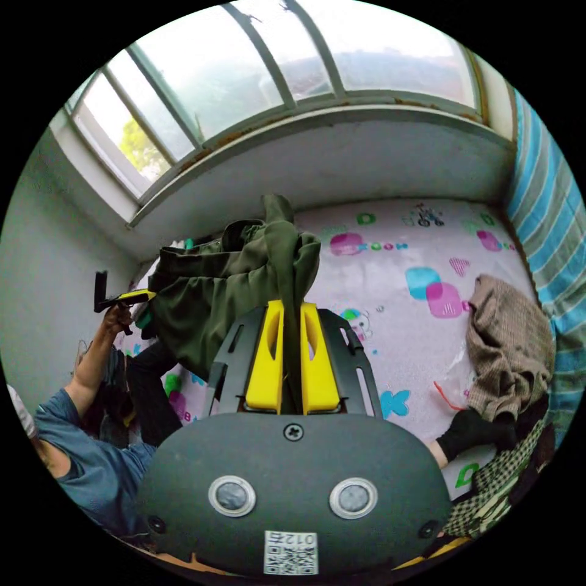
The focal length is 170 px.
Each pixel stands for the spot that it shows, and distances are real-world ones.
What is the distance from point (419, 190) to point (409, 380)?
72.7 cm

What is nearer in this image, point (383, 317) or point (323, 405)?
point (323, 405)

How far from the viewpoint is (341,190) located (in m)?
0.62

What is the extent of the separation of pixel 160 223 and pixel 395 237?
137.5 centimetres

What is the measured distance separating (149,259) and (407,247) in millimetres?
1995

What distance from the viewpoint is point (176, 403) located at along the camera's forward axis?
50.7 centimetres

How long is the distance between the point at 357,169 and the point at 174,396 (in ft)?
3.77

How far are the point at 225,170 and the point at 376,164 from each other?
24.84 inches

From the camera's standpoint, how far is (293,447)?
0.129 ft

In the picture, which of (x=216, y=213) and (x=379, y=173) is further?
(x=216, y=213)

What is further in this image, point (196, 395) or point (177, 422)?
point (196, 395)

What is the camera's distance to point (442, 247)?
433mm

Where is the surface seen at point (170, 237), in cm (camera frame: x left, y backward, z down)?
(90.6, -101.6, -44.9)

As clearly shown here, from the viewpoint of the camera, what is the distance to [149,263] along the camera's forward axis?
1.34 m

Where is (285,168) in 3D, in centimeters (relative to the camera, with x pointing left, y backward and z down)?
(3.4, -57.1, -52.5)

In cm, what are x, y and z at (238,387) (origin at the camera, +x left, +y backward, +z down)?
(2.3, -6.2, 3.6)

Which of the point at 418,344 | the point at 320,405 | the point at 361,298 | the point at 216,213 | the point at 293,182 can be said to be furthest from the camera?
the point at 216,213

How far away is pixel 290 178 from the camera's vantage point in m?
0.61

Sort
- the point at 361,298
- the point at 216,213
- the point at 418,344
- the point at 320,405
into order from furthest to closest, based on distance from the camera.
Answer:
the point at 216,213 > the point at 361,298 > the point at 418,344 > the point at 320,405

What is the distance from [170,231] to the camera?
960 millimetres

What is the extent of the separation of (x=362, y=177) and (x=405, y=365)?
67.6 cm

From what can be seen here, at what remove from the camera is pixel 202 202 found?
0.76 metres

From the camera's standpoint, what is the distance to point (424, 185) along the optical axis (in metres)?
0.49
